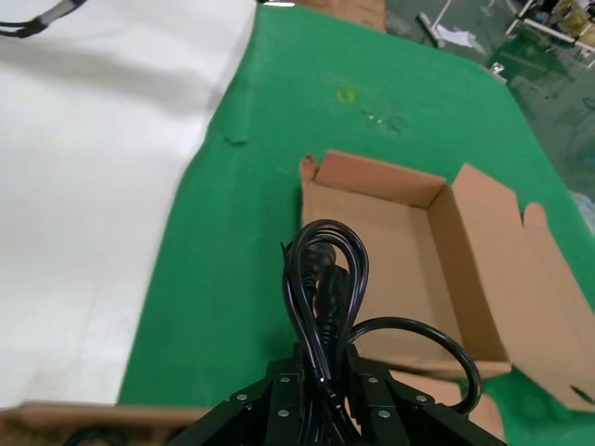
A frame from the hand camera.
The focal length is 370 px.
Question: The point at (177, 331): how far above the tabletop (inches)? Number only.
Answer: 0.0

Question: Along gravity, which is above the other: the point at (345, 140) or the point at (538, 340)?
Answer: point at (538, 340)

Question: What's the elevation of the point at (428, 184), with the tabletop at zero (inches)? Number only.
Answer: 1.6

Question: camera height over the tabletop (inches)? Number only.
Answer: 13.3

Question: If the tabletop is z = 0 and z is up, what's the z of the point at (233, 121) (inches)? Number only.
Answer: 0.9

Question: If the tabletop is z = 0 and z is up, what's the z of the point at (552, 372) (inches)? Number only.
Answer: 1.5

